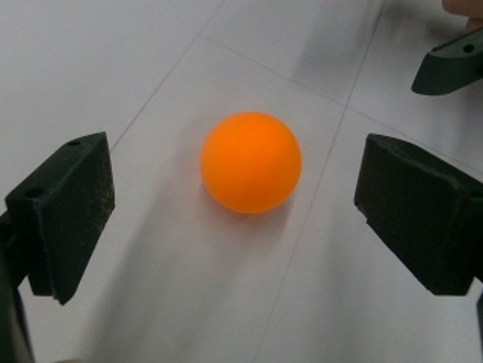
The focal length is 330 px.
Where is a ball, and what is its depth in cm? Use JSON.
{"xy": [251, 162], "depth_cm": 11.5}
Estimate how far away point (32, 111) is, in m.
0.149
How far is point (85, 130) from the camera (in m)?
0.150
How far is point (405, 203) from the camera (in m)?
0.086
